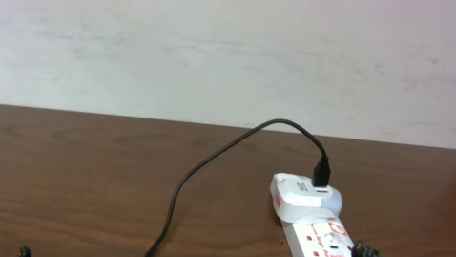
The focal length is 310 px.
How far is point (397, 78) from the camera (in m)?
0.560
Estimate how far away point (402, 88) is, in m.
0.569
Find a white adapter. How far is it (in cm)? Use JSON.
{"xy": [306, 204], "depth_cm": 33.1}
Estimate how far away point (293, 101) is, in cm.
58.9
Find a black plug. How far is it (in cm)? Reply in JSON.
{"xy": [321, 176], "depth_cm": 34.3}
